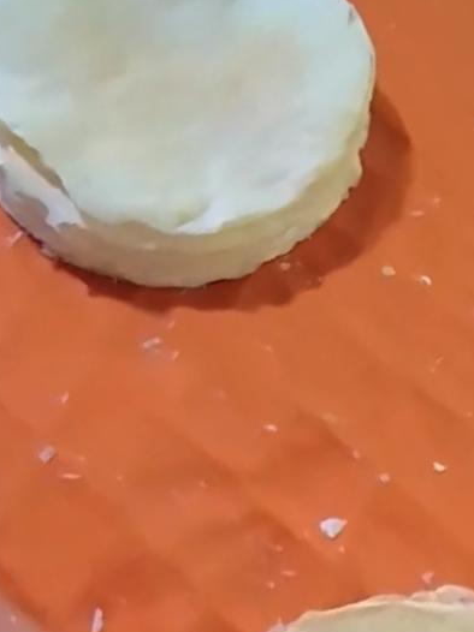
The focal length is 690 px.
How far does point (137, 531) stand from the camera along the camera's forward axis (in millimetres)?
527

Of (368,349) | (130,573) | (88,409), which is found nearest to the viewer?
(130,573)

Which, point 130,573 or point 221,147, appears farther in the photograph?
point 221,147

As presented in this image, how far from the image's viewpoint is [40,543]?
1.700 feet

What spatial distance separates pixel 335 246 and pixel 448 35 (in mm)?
345

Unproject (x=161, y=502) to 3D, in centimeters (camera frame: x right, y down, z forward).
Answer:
(-5.9, 14.6, 53.8)

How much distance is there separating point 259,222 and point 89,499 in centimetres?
27.0

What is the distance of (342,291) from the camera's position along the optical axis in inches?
25.70

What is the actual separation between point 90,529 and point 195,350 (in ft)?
0.58

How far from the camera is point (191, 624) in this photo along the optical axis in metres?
0.51

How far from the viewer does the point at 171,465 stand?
1.816 feet

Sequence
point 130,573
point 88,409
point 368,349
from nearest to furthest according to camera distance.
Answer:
point 130,573 < point 88,409 < point 368,349

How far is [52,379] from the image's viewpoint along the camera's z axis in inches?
22.70

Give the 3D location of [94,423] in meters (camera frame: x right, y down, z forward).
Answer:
(-0.118, 0.089, 0.563)

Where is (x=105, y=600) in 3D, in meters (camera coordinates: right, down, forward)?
(-0.097, 0.208, 0.505)

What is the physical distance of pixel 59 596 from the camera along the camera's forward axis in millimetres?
503

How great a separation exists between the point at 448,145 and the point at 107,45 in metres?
0.37

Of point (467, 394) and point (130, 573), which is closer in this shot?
point (130, 573)

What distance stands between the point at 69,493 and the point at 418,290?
367 mm

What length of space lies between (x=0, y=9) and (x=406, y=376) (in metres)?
0.52

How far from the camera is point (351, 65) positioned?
652mm

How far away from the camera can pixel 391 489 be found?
1.868 ft

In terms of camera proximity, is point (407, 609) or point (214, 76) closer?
point (407, 609)
